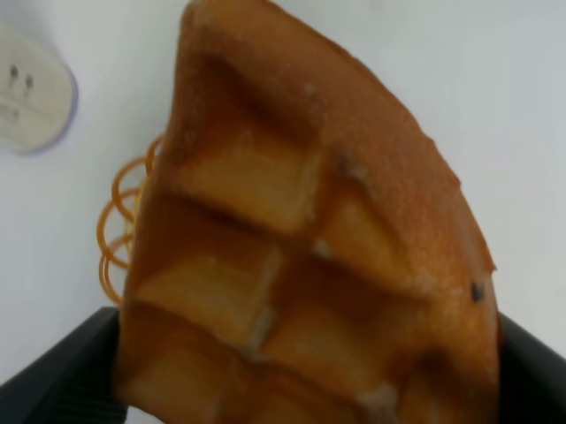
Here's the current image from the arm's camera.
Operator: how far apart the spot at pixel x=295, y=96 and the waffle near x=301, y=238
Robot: approximately 0.022 meters
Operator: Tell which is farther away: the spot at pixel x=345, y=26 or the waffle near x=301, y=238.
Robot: the spot at pixel x=345, y=26
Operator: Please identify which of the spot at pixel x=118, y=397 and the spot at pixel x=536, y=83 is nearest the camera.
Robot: the spot at pixel x=118, y=397
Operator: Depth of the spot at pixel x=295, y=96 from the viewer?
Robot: approximately 0.080 meters
